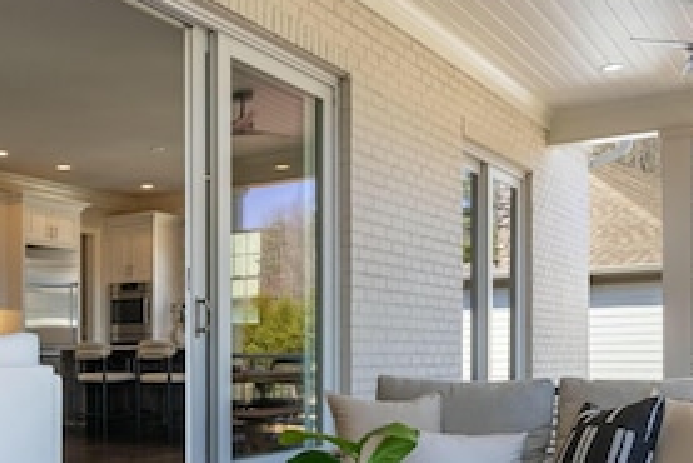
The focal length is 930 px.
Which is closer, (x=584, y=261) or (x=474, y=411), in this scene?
(x=474, y=411)

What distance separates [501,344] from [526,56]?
8.36 ft

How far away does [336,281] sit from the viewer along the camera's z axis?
578 cm

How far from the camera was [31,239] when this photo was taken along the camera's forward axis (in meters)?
10.1

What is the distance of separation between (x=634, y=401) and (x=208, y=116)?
2.51m

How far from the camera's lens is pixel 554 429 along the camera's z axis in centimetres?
337

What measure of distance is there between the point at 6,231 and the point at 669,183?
6640 mm

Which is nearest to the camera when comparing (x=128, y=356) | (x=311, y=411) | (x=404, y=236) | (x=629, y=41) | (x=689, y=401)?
(x=689, y=401)

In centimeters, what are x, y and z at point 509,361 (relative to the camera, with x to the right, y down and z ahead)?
(146, 121, 888)

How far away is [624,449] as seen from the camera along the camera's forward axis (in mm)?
2905

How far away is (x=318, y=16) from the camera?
5582 millimetres

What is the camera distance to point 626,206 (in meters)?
15.2

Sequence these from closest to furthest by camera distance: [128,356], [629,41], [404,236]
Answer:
1. [404,236]
2. [629,41]
3. [128,356]

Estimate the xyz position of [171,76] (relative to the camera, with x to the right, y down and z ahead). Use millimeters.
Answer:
(-1306, -1146, 6948)

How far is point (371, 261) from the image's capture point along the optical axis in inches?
239

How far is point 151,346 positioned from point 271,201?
4105mm

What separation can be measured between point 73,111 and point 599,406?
567cm

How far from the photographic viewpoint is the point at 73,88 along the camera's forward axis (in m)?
7.10

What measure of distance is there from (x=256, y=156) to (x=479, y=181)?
3.52m

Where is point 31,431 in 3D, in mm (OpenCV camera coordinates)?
(-1632, 1035, 4581)

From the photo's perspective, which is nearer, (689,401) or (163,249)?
(689,401)

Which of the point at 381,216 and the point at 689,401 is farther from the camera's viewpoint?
the point at 381,216

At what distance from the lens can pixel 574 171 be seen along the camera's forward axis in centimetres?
1029
